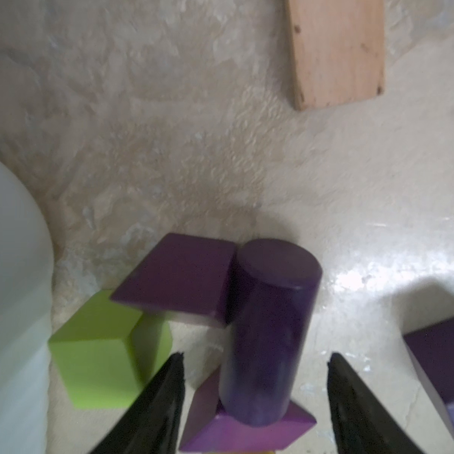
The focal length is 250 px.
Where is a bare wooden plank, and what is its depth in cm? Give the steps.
Position in the image: (336, 50)
Endpoints: (292, 55), (385, 50)
Size in pixels = sqrt((385 - 292)^2 + (55 - 50)^2) = 93 px
True size: about 2.5 cm
Depth = focal length * true size / size in pixels = 250 * 2.5 / 93 = 6.7 cm
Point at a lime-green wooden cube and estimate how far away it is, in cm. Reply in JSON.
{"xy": [94, 362], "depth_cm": 8.8}
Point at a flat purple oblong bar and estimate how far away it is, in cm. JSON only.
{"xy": [177, 275], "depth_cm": 7.7}
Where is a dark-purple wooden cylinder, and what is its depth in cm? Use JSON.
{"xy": [267, 334], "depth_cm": 8.1}
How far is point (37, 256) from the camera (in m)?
0.094
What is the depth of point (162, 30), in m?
0.083
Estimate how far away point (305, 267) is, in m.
0.085
